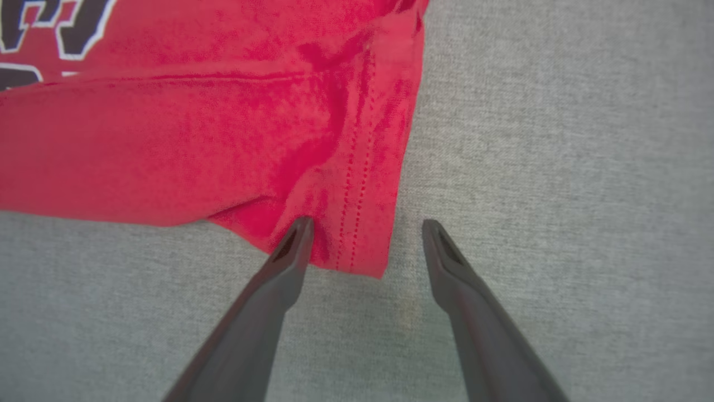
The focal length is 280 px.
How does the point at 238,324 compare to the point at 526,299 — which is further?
the point at 526,299

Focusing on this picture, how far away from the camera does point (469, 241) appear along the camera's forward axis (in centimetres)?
11.5

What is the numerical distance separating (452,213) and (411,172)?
2.4cm

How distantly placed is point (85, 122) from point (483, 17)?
186 millimetres

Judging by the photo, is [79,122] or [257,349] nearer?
[257,349]

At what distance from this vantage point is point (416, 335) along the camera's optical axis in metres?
0.117

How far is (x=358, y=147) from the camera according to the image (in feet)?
0.334

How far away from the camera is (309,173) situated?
0.112 m

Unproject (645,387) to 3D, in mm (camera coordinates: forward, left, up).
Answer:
(110, -125, -81)

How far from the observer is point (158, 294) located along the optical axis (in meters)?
0.128

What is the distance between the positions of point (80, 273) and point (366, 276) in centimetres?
14.3

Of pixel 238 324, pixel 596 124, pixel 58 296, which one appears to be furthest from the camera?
pixel 58 296

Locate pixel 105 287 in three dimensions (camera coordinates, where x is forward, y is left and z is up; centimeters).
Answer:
(13.1, 12.3, -4.3)

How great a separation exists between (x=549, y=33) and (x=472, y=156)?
6.3cm

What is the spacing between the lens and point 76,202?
12.5 cm

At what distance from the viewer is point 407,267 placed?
11.7 cm

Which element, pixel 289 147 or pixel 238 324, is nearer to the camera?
pixel 238 324

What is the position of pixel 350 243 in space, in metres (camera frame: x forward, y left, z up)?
(0.106, 0.002, -0.017)

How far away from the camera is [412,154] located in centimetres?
11.7

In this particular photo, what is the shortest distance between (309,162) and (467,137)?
0.067 metres

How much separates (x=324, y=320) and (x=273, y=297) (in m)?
0.056

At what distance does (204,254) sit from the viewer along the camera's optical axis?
12.5 cm

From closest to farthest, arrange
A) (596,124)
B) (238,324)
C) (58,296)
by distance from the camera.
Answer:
1. (238,324)
2. (596,124)
3. (58,296)
